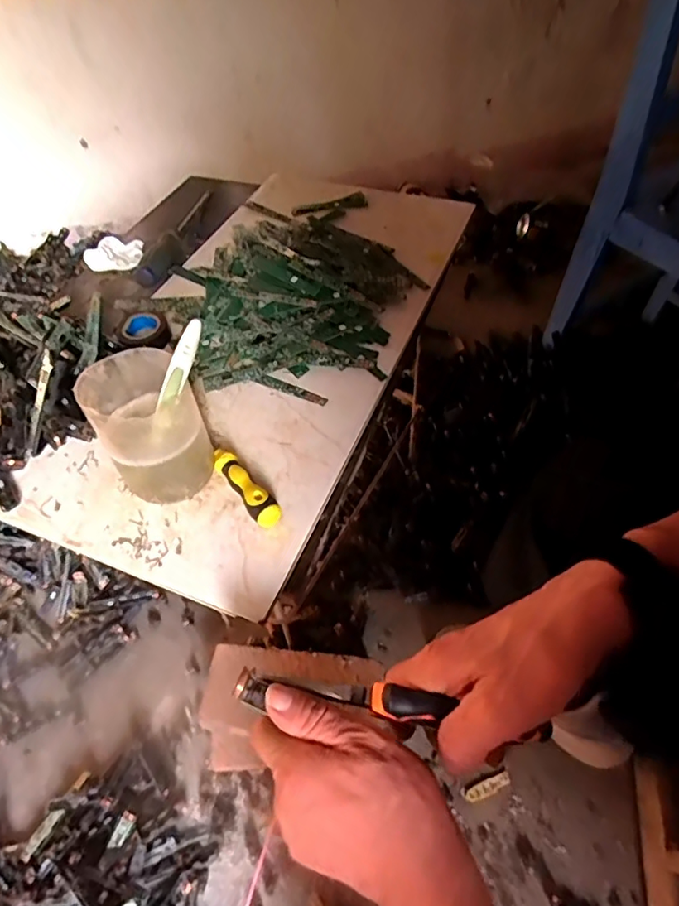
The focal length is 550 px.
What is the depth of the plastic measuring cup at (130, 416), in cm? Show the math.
Endpoints: (111, 355), (192, 497)
Physical size ≈ 13.0 cm
Size in pixels = √((192 - 111)² + (497 - 355)²) = 163 px
Depth = focal length × physical size / size in pixels = 550 × 13.0 / 163 = 43.9 cm
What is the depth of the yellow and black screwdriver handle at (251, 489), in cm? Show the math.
Endpoints: (216, 449), (276, 524)
Physical size ≈ 7.9 cm
Size in pixels = √((276 - 216)² + (524 - 449)²) = 96 px
Depth = focal length × physical size / size in pixels = 550 × 7.9 / 96 = 45.3 cm
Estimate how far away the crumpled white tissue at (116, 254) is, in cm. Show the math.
Endpoints: (82, 256), (143, 253)
Physical size ≈ 7.7 cm
Size in pixels = √((143 - 82)² + (256 - 253)²) = 61 px
Depth = focal length × physical size / size in pixels = 550 × 7.7 / 61 = 69.4 cm
